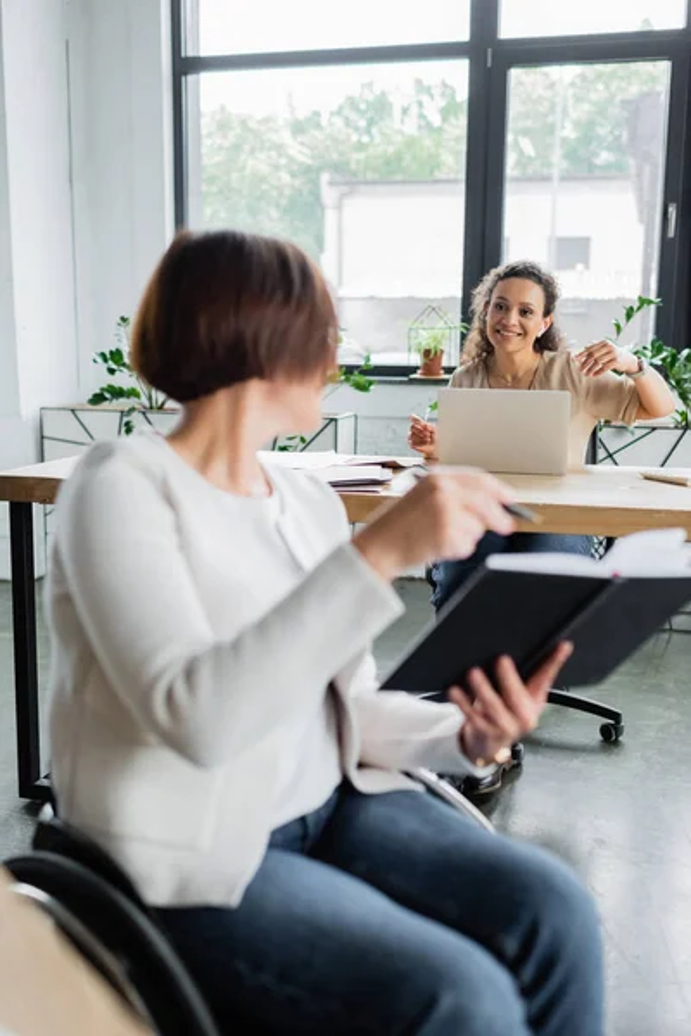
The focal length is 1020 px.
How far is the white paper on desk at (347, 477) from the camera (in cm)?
221.5
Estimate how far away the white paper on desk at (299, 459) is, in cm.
257.8
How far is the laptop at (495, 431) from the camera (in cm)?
222.9
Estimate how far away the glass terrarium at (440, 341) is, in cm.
454.3
